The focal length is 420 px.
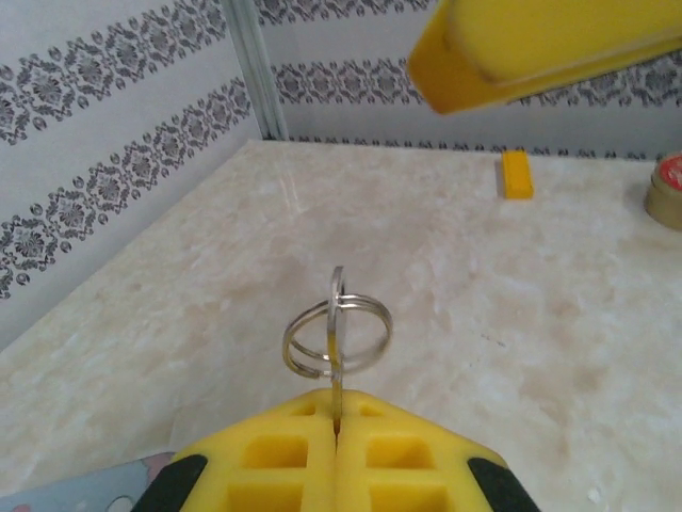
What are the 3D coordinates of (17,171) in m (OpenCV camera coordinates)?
(-0.349, -0.097, 0.457)

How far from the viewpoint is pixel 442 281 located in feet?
1.362

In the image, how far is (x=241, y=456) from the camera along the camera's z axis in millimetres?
66

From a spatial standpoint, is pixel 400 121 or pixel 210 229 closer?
pixel 210 229

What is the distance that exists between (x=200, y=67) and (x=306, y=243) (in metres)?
0.367

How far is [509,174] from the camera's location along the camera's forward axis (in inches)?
20.05

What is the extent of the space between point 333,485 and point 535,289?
14.82 inches

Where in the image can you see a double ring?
(357, 339)

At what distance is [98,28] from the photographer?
1.667 feet

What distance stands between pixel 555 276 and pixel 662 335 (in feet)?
0.308

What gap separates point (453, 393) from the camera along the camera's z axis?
0.324m

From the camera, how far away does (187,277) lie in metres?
0.493

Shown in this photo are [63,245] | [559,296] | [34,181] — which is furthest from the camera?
[63,245]

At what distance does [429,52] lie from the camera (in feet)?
0.291

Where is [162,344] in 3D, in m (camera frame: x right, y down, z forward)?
(-0.172, 0.085, 0.419)

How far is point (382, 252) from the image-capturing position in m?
0.464

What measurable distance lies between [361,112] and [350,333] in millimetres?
460

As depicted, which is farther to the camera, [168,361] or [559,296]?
[168,361]

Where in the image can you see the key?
(337, 382)
